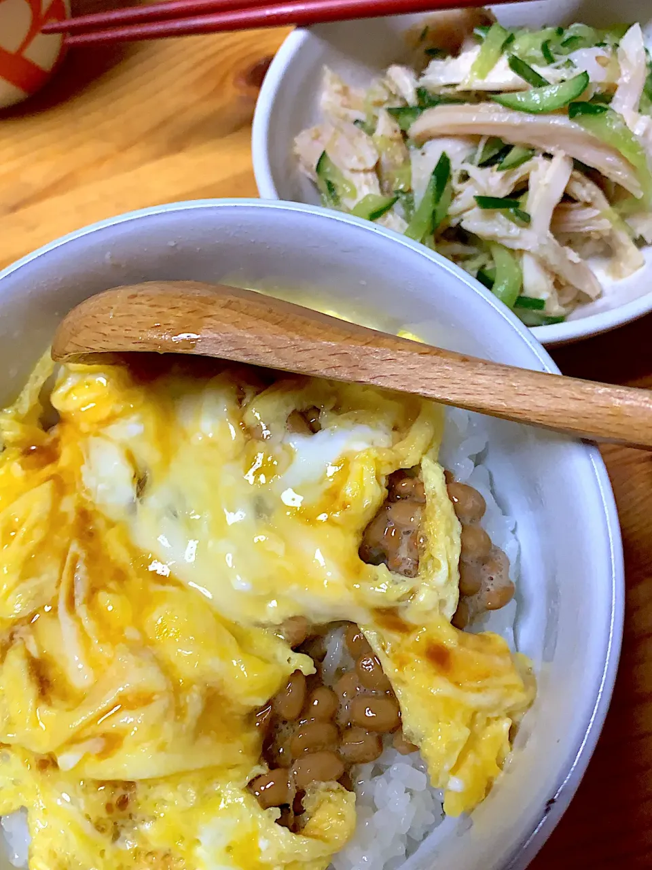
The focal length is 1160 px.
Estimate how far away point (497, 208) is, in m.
0.31
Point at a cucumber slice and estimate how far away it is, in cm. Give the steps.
Position in the image: (545, 96)
Edge pixels: (494, 101), (587, 86)
Apparent span = sqrt((587 - 494)^2 + (101 - 86)^2) = 94 px
True span ≈ 2.5 cm
Distance from the camera = focal length * true span / apparent span = 1160 * 2.5 / 94 = 30.9 cm
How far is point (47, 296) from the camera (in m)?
0.26
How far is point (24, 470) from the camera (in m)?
0.25
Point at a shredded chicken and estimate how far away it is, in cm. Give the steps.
Position in the image: (528, 136)
Edge pixels: (425, 111), (630, 164)
Apparent span = sqrt((630 - 425)^2 + (164 - 111)^2) = 212 px
True span ≈ 5.6 cm
Distance from the camera = focal length * true span / apparent span = 1160 * 5.6 / 212 = 30.6 cm
